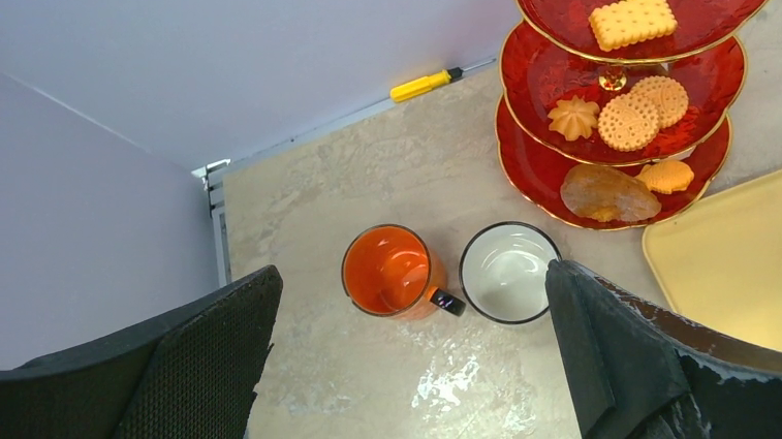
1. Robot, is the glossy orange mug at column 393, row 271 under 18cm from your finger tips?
No
